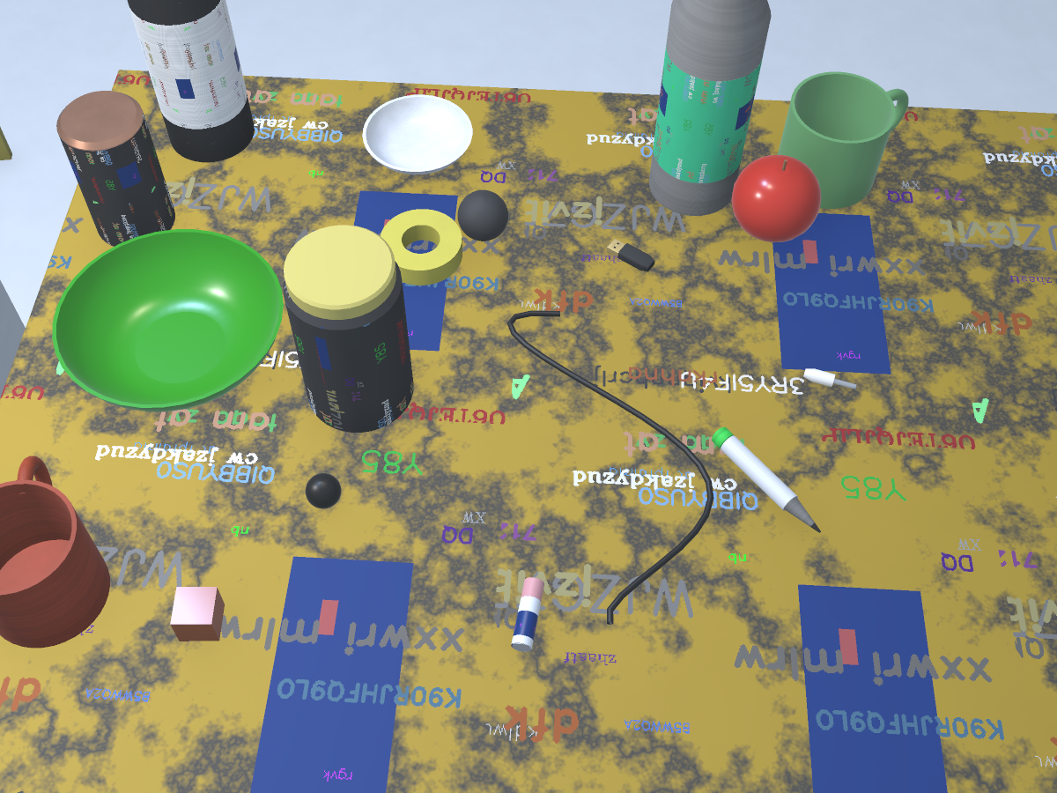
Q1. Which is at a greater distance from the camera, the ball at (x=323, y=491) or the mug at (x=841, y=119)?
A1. mug

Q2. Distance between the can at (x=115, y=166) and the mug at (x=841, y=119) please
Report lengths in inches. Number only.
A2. 24.4

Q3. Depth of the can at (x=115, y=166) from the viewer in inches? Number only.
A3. 38.2

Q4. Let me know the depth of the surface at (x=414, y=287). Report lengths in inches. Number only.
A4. 40.6

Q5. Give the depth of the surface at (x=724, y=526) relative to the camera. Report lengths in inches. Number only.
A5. 35.7

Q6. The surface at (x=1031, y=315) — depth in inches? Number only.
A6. 40.2

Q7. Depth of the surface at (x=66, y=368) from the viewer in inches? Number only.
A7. 36.3

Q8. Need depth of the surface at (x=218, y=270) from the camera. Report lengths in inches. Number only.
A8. 39.8

